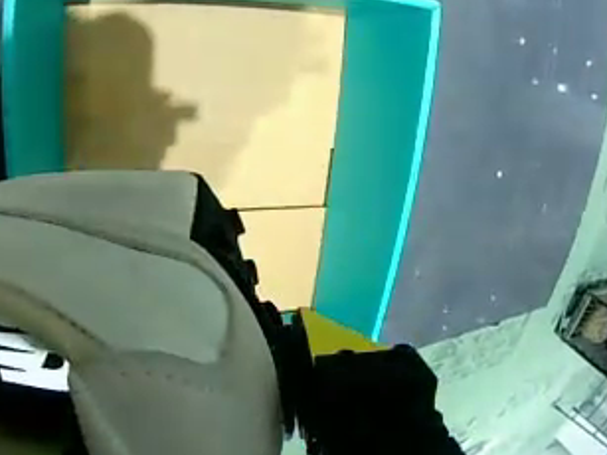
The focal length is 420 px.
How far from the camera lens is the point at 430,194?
0.533 meters

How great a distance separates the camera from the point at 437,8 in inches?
10.48

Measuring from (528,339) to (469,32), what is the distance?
8.312 ft

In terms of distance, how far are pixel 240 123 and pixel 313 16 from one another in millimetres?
127

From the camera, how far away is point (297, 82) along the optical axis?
0.391 meters

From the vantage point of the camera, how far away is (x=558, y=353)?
9.020ft

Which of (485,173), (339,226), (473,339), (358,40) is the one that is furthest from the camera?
(473,339)

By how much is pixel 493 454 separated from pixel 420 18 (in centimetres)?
422.7

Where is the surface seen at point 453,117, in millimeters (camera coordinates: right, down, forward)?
(192, -132, 492)

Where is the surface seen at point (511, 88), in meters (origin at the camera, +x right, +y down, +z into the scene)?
(0.291, -0.179, 0.505)

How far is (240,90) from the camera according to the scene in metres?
0.377

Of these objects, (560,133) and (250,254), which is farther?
(560,133)

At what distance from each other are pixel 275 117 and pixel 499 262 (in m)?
0.477

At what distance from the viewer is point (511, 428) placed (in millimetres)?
3120

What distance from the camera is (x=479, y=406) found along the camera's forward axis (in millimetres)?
2592

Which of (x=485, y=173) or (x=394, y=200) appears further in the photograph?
(x=485, y=173)

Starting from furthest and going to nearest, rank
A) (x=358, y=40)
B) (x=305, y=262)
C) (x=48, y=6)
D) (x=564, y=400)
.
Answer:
(x=564, y=400) → (x=305, y=262) → (x=358, y=40) → (x=48, y=6)

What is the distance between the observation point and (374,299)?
0.386 meters

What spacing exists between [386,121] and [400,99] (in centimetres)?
2.6

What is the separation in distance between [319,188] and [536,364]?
3.015 metres

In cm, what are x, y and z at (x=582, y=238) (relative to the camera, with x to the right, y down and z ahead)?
(164.9, 13.3, 208.7)

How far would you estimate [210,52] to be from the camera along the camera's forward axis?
351 mm

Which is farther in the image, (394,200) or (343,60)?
(343,60)
